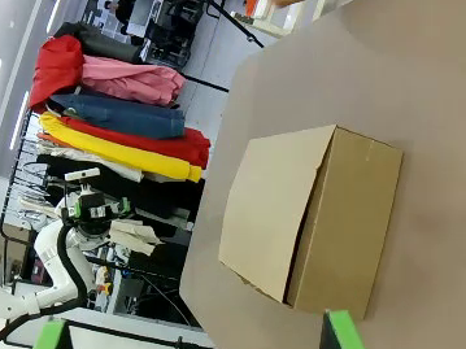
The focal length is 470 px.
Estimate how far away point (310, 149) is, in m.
0.473
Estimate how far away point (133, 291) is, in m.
3.694
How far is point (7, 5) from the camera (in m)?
4.685
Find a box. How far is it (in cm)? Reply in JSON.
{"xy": [310, 195], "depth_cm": 45.2}
